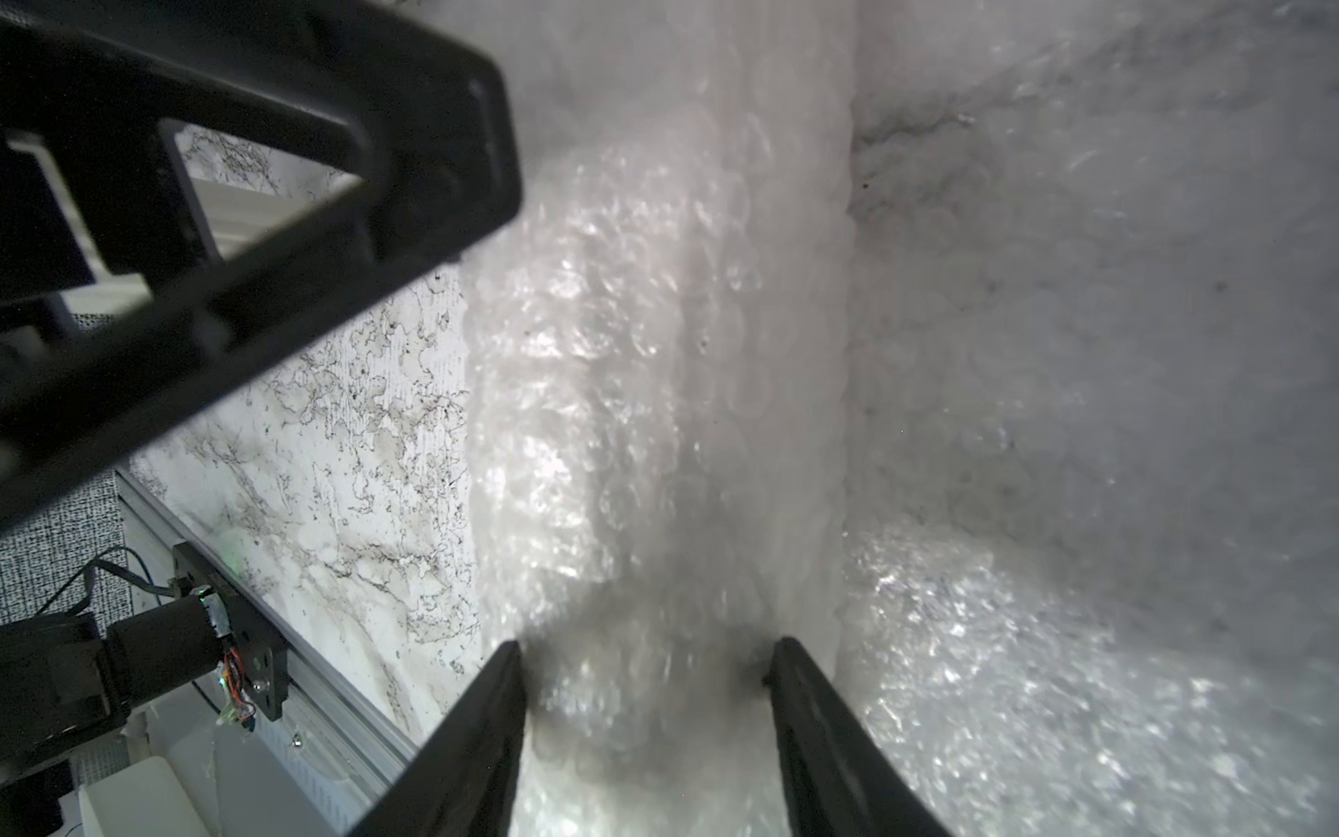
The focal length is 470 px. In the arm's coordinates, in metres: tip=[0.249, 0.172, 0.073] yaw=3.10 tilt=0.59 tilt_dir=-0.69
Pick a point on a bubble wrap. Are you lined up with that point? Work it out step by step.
Bubble wrap: pixel (657, 291)
Where the gripper would land: (654, 673)
Offset right in the image ≈ 0.007 m
Offset up in the image ≈ 0.069 m
Image right, in the arm's axes = (cos(yaw), sin(yaw)) = (cos(3.10), sin(3.10)) = (-0.999, 0.042)
Image up, in the arm's axes = (-sin(yaw), cos(yaw)) = (-0.042, -0.999)
Move = offset right × image right + offset up × image up = 0.007 × (-0.999, 0.042) + 0.069 × (-0.042, -0.999) = (-0.010, -0.069) m
New position = tip + move = (0.249, 0.172) + (-0.010, -0.069) = (0.239, 0.103) m
Distance to move = √((-0.010)² + (-0.069)²) = 0.070 m
Lined up (within 0.02 m)? 0.070 ≥ 0.02, so no
